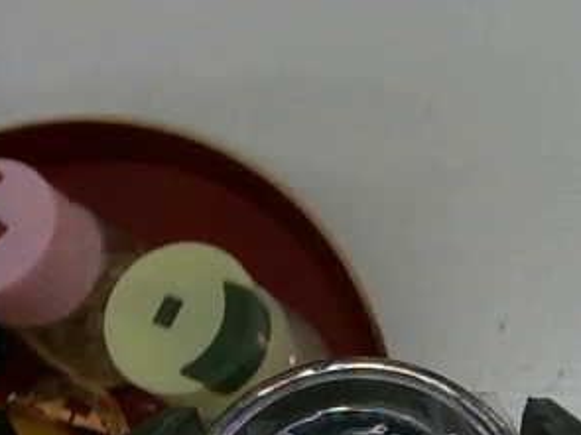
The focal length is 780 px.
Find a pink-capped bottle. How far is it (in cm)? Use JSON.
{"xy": [14, 248], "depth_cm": 23.8}
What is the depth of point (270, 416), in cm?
12.7
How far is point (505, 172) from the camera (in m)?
0.353
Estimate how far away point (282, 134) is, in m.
0.369
